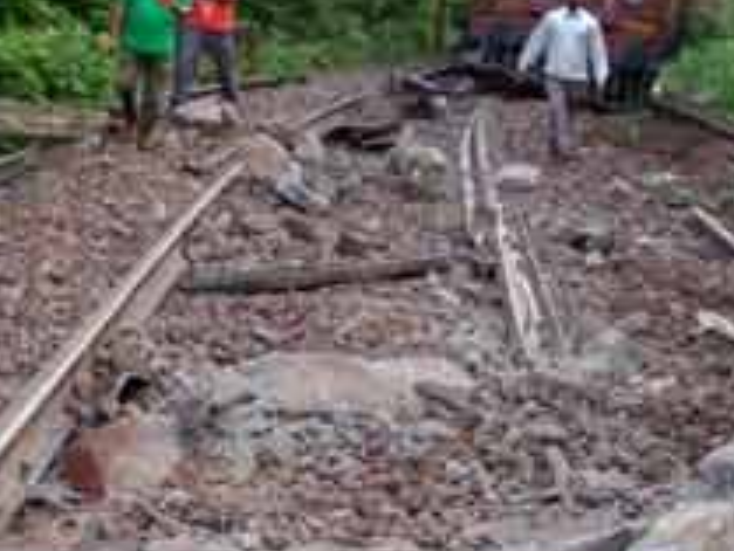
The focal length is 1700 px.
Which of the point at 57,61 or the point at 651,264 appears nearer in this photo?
the point at 651,264

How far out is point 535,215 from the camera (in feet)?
37.5

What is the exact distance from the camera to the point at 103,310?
6.87 m

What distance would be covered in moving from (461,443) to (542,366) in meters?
1.19

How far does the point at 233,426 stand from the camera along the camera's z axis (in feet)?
18.3

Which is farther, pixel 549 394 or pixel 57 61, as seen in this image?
pixel 57 61

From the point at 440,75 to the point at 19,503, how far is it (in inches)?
851

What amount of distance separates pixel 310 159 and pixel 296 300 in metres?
5.80

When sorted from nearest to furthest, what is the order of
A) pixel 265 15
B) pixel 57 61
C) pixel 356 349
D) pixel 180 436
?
pixel 180 436 < pixel 356 349 < pixel 57 61 < pixel 265 15

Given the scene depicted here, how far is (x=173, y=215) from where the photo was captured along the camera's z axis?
993 cm

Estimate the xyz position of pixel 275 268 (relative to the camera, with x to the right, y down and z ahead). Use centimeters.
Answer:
(-45, -3, 828)

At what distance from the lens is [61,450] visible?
5.29 metres

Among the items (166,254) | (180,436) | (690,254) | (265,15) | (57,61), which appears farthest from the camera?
(265,15)

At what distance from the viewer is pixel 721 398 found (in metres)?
6.50

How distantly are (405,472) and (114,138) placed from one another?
30.6 feet

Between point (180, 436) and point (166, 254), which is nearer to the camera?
point (180, 436)

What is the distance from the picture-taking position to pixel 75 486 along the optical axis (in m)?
5.02

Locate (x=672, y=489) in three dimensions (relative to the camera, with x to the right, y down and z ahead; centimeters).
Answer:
(91, 64, 515)

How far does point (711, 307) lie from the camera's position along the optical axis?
8.63 m

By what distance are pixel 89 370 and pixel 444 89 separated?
17.3 metres

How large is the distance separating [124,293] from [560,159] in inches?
331

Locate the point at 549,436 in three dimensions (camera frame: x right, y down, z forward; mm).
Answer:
(597, 529, 5659)

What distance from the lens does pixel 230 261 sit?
895 cm
